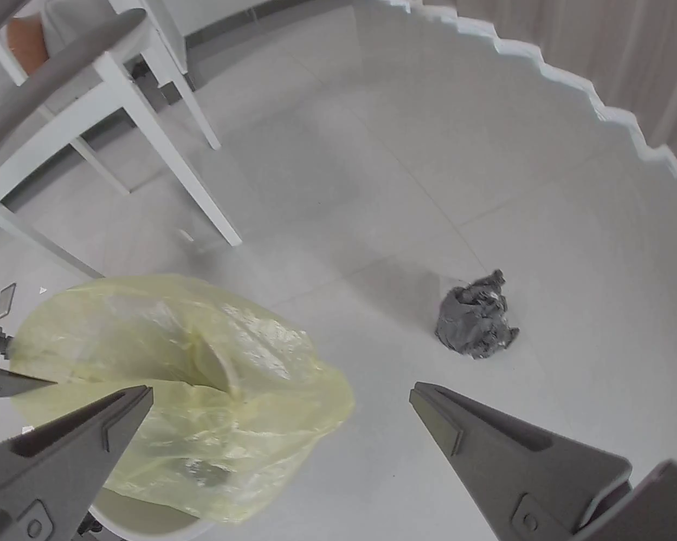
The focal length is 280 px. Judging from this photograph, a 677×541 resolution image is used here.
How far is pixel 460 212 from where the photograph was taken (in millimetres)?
528

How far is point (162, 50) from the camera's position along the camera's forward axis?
43.5 cm

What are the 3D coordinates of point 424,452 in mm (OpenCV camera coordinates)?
(131, 258, 365)

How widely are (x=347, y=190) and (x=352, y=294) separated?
0.233m

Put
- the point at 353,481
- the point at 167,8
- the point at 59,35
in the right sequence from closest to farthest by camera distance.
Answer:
1. the point at 353,481
2. the point at 59,35
3. the point at 167,8

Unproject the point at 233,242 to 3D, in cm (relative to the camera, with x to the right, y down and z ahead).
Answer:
(-21.6, -5.7, 54.9)

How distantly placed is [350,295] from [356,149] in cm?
36.6

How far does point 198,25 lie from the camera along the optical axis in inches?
45.99

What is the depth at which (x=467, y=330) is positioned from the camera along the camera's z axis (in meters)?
0.317

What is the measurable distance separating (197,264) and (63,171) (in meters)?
1.170

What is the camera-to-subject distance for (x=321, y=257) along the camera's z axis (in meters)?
0.523

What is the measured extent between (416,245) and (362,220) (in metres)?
0.114

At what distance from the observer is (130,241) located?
613 millimetres

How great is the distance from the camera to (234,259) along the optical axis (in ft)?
1.789

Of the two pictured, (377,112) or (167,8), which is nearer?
(377,112)

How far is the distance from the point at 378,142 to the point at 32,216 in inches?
59.00

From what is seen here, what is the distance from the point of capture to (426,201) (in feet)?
1.799

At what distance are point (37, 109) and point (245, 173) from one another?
1.631 feet

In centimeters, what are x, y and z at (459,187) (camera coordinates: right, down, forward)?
(25.3, -16.5, 55.2)

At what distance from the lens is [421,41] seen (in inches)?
34.30

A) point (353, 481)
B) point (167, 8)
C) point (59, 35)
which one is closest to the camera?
point (353, 481)

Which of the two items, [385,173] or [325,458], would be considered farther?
[385,173]
